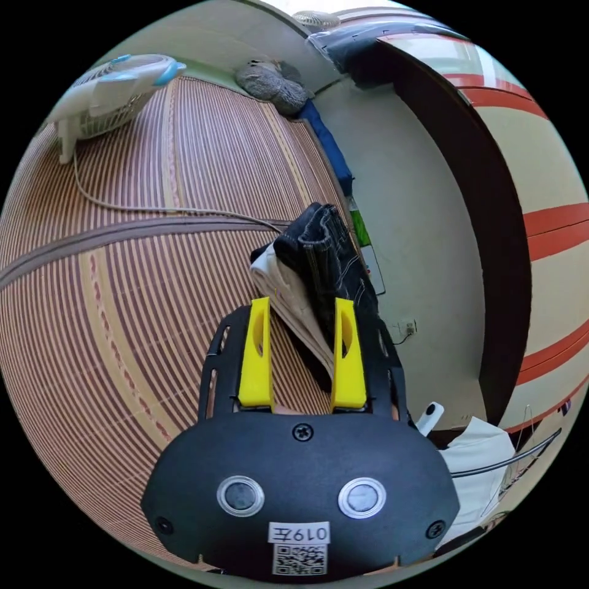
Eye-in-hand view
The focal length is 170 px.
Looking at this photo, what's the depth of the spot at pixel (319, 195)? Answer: 44.6 centimetres
